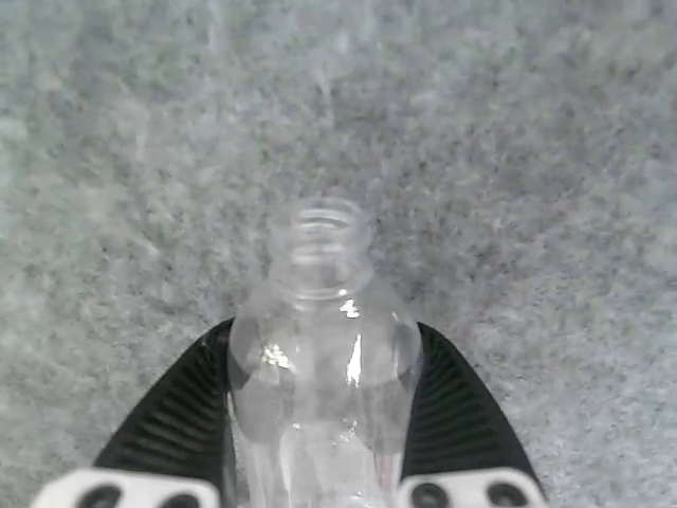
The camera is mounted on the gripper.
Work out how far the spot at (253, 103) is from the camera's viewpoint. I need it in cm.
about 10.9 centimeters

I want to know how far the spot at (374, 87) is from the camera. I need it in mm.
about 108 millimeters

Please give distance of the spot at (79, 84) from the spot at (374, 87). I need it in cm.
about 6.7 centimeters

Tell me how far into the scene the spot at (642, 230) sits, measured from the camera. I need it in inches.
about 4.8 inches

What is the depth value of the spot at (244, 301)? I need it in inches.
about 4.9 inches

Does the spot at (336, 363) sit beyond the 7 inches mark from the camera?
nope

